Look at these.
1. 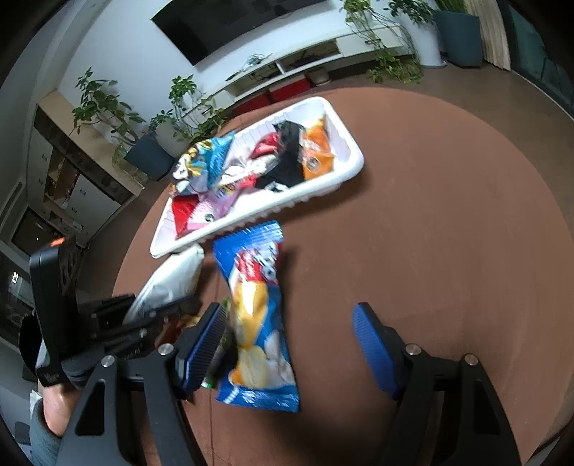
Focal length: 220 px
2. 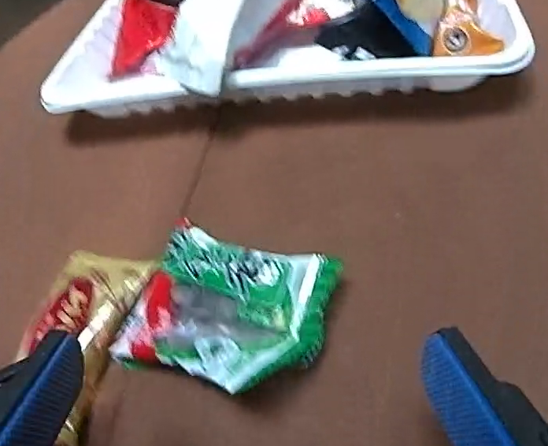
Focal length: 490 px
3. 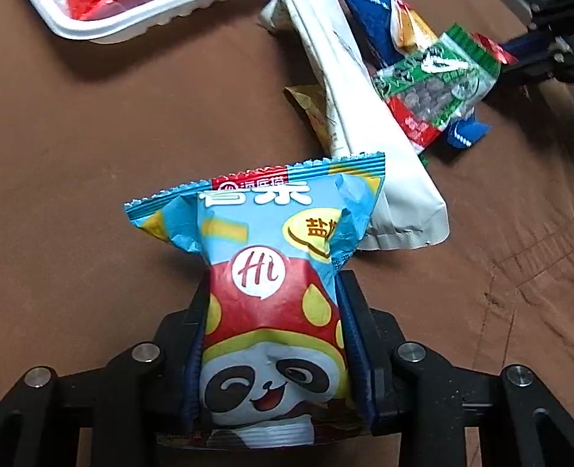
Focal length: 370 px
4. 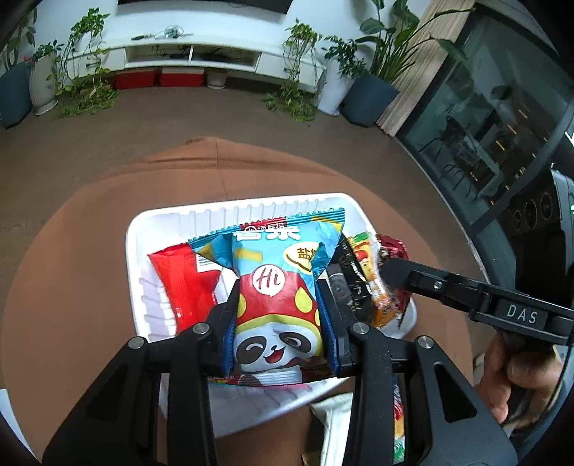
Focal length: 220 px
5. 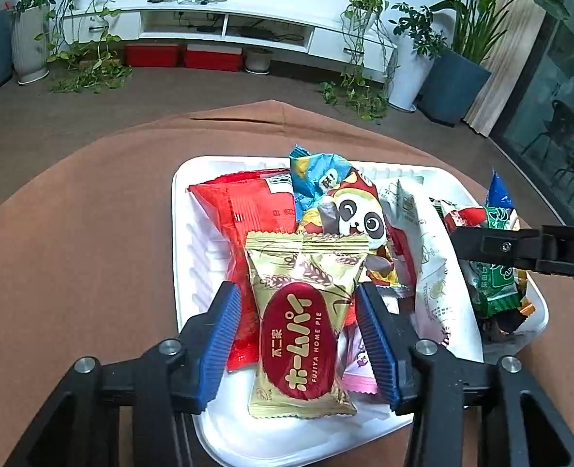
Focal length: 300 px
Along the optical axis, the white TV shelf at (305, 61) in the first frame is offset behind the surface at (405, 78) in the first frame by 0.304 m.
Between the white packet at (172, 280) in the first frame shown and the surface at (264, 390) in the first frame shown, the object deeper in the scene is the white packet at (172, 280) in the first frame shown.
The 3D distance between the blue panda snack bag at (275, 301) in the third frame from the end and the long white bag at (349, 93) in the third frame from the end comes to 0.118 m.
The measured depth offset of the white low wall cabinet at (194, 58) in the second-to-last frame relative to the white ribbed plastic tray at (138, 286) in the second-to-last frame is 1.042 m.
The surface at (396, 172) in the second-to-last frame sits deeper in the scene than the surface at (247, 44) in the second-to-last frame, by 0.608 m.
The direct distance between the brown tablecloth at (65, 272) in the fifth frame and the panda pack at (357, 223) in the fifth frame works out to 0.221 m.
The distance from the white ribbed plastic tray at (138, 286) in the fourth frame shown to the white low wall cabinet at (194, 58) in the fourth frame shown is 1.796 m.
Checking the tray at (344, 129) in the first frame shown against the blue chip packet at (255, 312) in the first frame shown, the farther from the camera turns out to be the tray.
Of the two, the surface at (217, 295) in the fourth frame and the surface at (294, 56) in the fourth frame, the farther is the surface at (294, 56) in the fourth frame.
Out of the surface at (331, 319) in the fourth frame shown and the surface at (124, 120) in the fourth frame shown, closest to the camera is the surface at (331, 319) in the fourth frame shown.
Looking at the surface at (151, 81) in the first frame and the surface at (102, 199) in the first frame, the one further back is the surface at (102, 199) in the first frame.
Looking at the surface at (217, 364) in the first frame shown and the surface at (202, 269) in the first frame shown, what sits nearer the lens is the surface at (217, 364) in the first frame shown.
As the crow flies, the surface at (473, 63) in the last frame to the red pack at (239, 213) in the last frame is 2.498 m.
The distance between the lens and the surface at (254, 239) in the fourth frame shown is 0.103 m.
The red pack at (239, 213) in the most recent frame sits 0.190 m from the camera.
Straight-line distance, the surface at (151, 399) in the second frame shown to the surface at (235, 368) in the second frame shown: 0.039 m.
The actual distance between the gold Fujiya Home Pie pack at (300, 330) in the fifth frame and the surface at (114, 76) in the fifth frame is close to 1.901 m.
